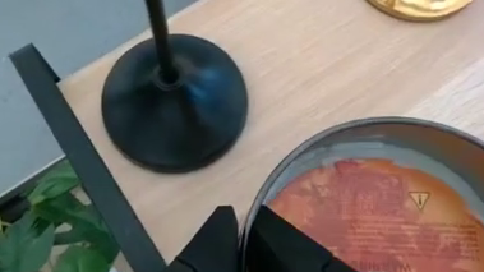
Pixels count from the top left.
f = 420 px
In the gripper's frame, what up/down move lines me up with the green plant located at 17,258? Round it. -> The gripper should go 7 centimeters down.
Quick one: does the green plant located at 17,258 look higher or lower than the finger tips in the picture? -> The green plant located at 17,258 is lower in the picture.
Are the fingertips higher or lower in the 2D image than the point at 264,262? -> In the 2D image, the fingertips appear higher than the point at 264,262.
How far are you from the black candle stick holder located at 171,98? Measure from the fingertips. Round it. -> 8 centimeters from the fingertips.
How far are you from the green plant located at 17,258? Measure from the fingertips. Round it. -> 15 centimeters from the fingertips.
